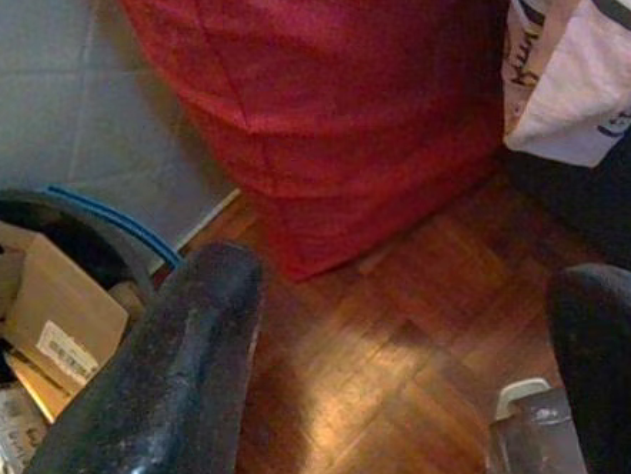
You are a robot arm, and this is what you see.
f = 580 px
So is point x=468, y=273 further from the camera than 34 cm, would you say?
yep
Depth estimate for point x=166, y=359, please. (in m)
It's 0.067 m away.
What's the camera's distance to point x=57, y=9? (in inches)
Its depth is about 16.7 in.
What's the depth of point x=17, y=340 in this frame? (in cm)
It's roughly 54.0 cm from the lens.
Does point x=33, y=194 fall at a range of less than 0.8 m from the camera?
yep
